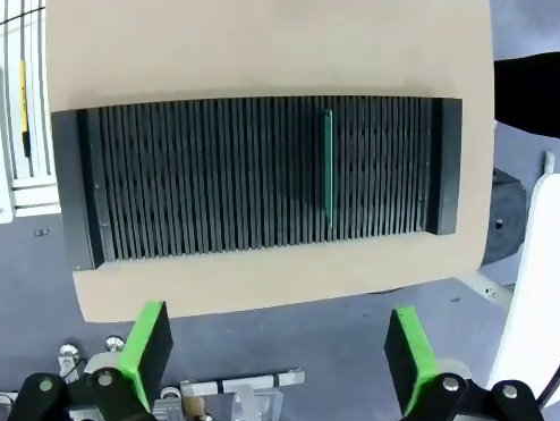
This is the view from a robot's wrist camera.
Measured from the camera, the ribbed rack at x=194, y=178 is 44 cm away.
Looking through the camera, pixel x=42, y=77 is about 51 cm away.
Between pixel x=557, y=277 and pixel x=74, y=369, the object deeper in the scene is pixel x=74, y=369.
